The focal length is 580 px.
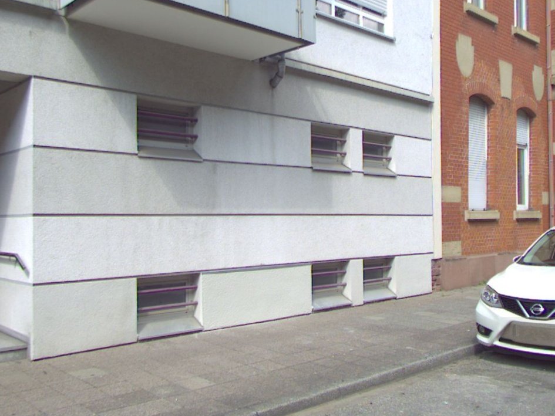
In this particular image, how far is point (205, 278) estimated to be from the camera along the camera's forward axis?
7323 millimetres

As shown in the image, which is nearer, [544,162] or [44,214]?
[44,214]

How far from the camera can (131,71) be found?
6.63m

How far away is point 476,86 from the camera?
1226 cm

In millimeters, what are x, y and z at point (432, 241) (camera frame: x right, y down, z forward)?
(2875, 606, 11067)

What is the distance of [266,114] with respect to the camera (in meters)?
8.14

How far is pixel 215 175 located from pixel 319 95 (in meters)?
2.37

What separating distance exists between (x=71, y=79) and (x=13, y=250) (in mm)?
1887

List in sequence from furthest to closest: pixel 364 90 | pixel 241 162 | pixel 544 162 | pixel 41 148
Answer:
pixel 544 162, pixel 364 90, pixel 241 162, pixel 41 148

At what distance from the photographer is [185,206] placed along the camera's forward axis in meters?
7.17

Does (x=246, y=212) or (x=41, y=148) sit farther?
(x=246, y=212)

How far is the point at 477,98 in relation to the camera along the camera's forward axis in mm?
12802

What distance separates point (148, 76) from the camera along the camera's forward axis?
6.79m

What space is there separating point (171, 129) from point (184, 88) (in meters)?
0.51

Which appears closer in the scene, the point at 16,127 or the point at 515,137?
the point at 16,127

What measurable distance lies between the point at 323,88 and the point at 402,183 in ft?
8.24

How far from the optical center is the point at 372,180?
9836 mm

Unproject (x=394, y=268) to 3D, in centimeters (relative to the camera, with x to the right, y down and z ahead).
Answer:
(204, 102, 1033)

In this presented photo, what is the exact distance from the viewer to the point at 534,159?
14592 mm

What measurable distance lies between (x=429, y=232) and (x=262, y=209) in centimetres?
423

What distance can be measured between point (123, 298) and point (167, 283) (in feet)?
2.47

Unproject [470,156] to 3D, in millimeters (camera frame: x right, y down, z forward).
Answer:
(4045, -1039, 12509)

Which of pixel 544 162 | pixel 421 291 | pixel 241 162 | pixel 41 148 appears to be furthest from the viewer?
pixel 544 162
